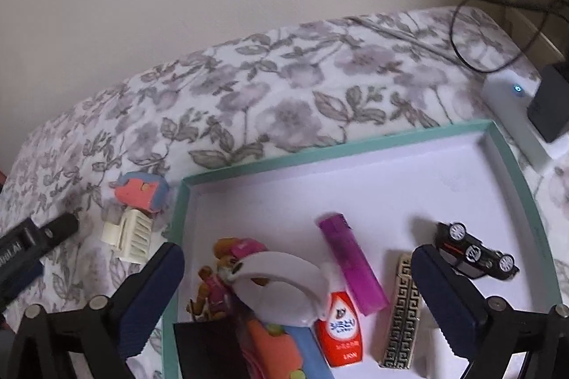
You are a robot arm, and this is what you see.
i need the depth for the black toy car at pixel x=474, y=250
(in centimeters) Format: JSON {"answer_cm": 14.4}
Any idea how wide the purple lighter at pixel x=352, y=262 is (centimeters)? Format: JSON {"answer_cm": 2.0}
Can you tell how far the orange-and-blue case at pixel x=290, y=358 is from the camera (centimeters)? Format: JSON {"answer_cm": 14.4}
